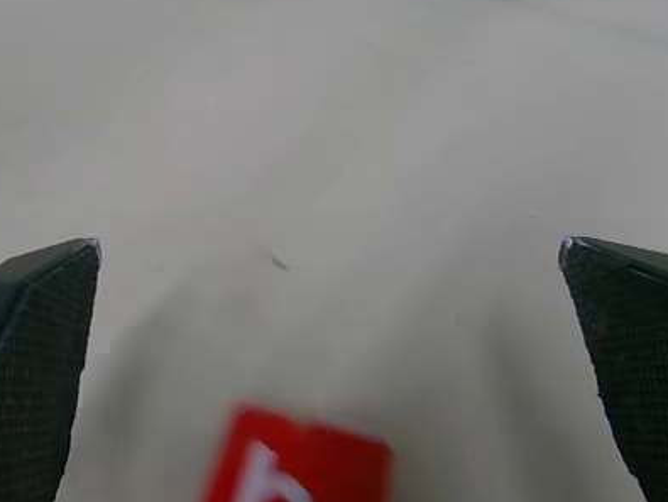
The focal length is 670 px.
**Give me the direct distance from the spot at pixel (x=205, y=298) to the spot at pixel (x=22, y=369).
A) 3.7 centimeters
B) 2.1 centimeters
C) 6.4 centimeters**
C

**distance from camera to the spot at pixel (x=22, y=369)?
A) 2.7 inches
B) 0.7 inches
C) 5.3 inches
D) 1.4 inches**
A

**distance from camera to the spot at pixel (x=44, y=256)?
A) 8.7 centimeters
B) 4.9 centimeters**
A

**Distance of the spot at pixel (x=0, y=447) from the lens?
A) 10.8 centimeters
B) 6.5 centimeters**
B

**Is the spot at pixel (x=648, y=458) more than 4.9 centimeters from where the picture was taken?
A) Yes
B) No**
A

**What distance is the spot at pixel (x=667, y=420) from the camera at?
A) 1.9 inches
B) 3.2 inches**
B

